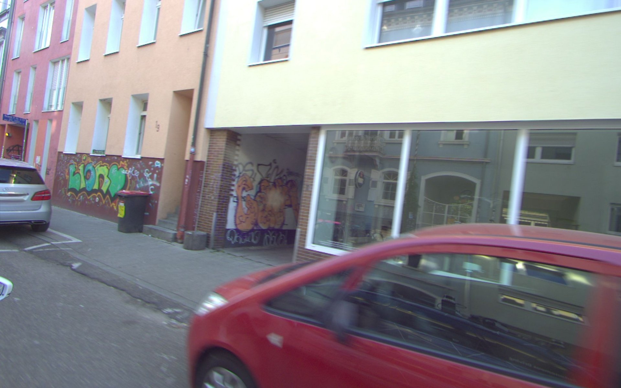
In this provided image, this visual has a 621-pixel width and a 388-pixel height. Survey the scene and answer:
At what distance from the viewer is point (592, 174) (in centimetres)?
837

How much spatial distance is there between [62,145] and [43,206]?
21.1ft

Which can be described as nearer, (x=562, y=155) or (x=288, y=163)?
(x=562, y=155)

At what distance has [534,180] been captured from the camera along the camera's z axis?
905cm

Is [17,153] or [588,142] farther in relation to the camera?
[17,153]

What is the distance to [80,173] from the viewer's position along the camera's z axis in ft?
36.1

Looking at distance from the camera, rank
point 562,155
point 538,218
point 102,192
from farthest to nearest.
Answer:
point 102,192
point 538,218
point 562,155

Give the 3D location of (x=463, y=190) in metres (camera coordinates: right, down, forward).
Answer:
(4.76, -0.36, 9.98)

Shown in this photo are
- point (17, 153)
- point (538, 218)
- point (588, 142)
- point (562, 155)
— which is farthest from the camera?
point (17, 153)

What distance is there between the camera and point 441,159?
935 centimetres

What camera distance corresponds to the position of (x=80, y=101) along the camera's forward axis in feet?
37.5

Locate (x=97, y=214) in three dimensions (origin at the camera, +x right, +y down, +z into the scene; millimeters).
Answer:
(-6842, 376, 10174)

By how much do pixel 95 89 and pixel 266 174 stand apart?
7.01 m

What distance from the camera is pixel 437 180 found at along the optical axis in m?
10.4

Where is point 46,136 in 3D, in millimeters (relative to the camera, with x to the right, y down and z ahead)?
(-10827, -2594, 13031)

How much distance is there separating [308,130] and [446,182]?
5.72 m

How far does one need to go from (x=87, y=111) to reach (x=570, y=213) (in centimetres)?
1532

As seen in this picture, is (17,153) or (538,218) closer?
(538,218)

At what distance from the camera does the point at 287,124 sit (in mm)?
6499

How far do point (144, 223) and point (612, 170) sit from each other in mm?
11436

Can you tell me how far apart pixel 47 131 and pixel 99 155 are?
498 cm

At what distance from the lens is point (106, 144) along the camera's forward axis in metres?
10.9

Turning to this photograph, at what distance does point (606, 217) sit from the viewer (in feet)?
23.1
